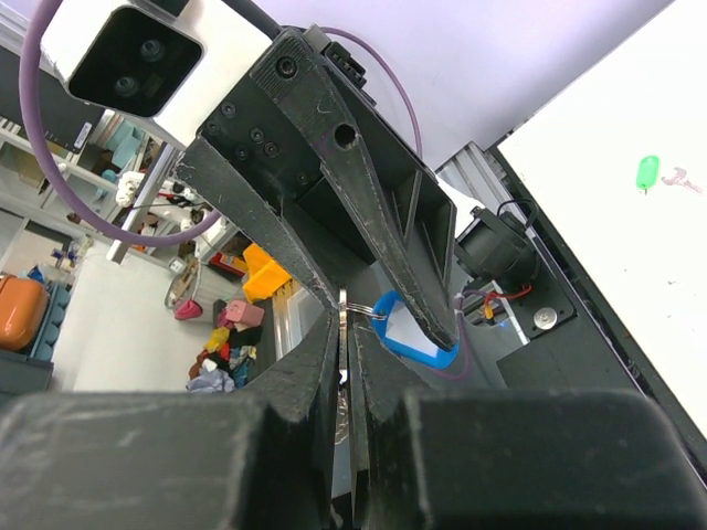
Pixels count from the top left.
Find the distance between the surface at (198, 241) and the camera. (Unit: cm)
~143.1 cm
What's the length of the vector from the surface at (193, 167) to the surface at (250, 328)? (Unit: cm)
~251.8 cm
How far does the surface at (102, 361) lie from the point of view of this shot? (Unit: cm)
~220.8 cm
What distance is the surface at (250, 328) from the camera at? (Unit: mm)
~2594 mm
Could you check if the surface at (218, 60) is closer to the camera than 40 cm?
yes
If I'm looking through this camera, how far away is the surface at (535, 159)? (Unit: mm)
~683 mm
